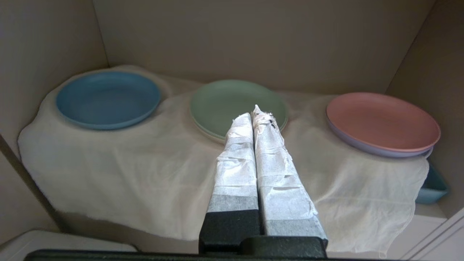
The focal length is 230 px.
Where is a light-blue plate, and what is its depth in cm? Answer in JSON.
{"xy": [108, 99], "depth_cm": 49.3}
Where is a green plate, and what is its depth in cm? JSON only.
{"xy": [232, 103], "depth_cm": 50.4}
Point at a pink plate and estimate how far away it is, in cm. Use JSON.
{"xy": [382, 121], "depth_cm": 47.9}
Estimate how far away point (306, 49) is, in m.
0.578
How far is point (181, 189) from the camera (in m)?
0.405
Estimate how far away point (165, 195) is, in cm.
41.3
